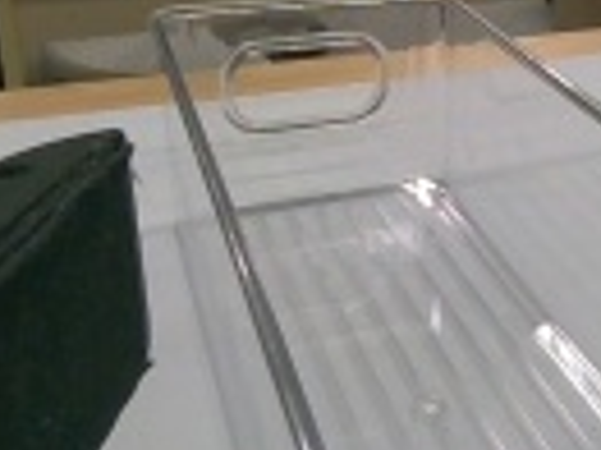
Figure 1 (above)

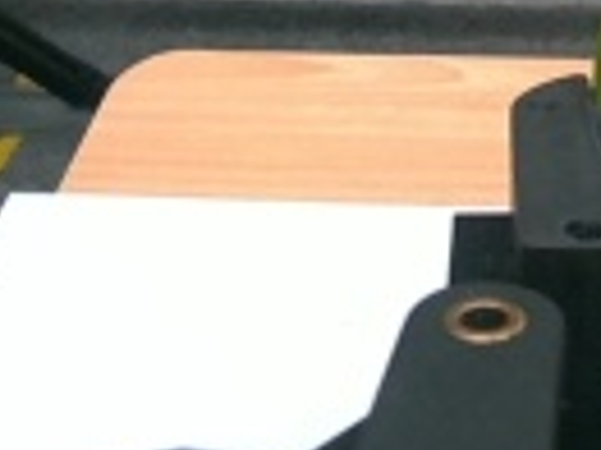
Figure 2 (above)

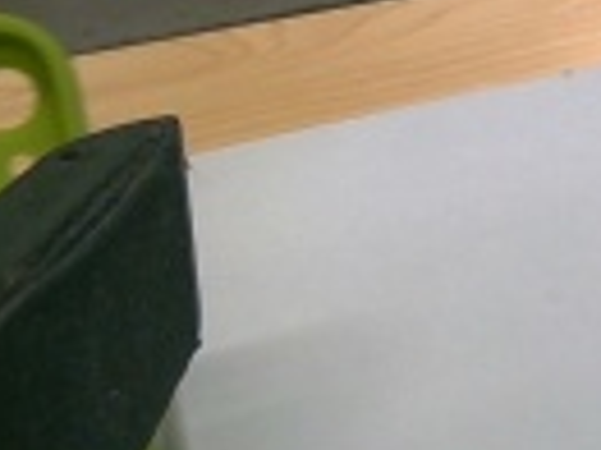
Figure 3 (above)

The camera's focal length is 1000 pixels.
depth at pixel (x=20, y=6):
1572 mm
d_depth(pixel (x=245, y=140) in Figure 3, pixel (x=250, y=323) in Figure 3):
86 mm
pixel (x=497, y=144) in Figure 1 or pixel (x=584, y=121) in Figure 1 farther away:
Pixel (x=497, y=144) in Figure 1
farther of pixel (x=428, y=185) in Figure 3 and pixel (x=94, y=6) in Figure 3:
Pixel (x=94, y=6) in Figure 3
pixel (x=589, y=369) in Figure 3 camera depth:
271 mm
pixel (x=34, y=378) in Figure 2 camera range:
283 mm
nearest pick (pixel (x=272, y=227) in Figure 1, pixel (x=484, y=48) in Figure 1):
Pixel (x=484, y=48) in Figure 1
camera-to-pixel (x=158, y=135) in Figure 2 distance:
371 mm
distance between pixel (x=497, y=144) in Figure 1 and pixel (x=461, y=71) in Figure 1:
34 mm
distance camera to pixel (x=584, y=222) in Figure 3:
308 mm
